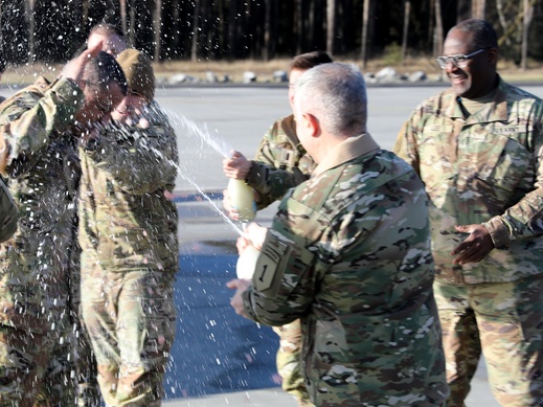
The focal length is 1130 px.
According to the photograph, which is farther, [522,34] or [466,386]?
[522,34]

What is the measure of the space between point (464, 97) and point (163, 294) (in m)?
1.55

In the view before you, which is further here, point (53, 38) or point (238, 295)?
point (53, 38)

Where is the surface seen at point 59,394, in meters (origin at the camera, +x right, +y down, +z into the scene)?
(-0.76, 0.69, 4.01)

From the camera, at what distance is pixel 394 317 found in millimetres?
3211

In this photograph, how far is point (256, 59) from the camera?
53.9m

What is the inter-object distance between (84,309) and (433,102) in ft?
5.91

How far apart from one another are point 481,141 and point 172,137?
1.40m

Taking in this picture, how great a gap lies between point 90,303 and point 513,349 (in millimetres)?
1879

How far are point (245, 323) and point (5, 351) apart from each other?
370 centimetres

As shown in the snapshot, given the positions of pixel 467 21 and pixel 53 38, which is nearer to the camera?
pixel 467 21

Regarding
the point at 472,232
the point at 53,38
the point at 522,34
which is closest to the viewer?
the point at 472,232

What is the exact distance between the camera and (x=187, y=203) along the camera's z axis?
1204 cm

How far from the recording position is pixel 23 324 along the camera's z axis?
3892 mm

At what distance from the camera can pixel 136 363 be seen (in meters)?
4.82

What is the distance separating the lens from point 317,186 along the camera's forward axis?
3.15m

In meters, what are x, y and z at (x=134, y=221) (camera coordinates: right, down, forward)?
(-0.60, 0.08, 4.94)

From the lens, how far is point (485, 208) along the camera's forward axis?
4.46 metres

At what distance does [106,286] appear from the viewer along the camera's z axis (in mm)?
4976

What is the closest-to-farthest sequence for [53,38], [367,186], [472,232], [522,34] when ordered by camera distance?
[367,186] → [472,232] → [53,38] → [522,34]

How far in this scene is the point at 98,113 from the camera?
4154mm

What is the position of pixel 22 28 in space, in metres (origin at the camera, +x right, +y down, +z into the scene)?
(-6.90, -4.84, 31.08)

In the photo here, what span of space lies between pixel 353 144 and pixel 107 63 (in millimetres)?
1270
